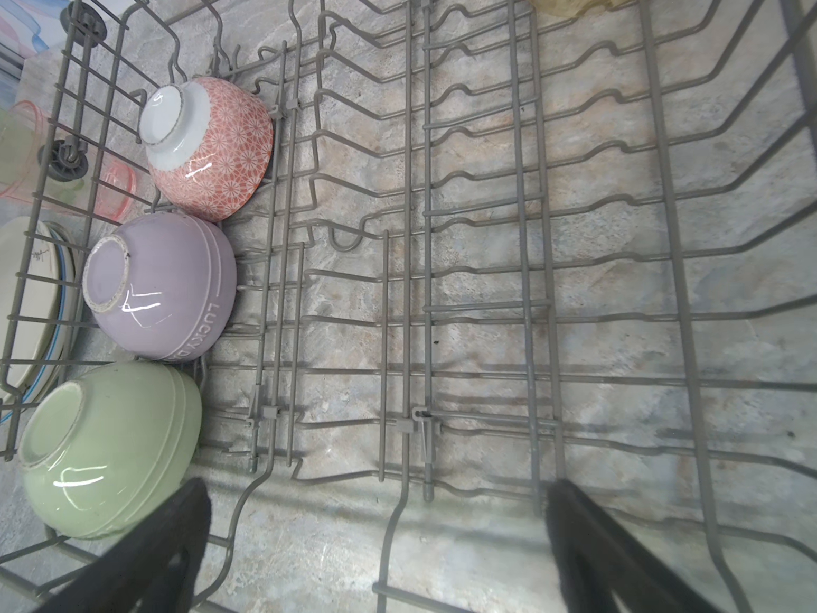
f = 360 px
<question>How far must the jaws travel forward to reach the level of the pink bowl located at column 203, row 125? Answer in m. Return JSON.</question>
<answer>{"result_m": 0.229}</answer>
<question>Give the horizontal offset in the image from the fingertips to the pink bowl located at column 203, row 125. Answer in m. Return JSON. Count right as positive.</question>
<answer>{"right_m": -0.126}</answer>
<question>What is the projected distance from the fingertips to the lilac bowl located at column 160, row 270 along the approach direction? Answer in m. Return JSON.</question>
<answer>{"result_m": 0.165}</answer>
<question>tell me up or down in the wrist image to point at the pink bowl located at column 203, row 125
Return JSON.</question>
<answer>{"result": "up"}</answer>
<question>Does aligning the hand with the lilac bowl located at column 160, row 270 involve moving right? Return JSON.</question>
<answer>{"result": false}</answer>
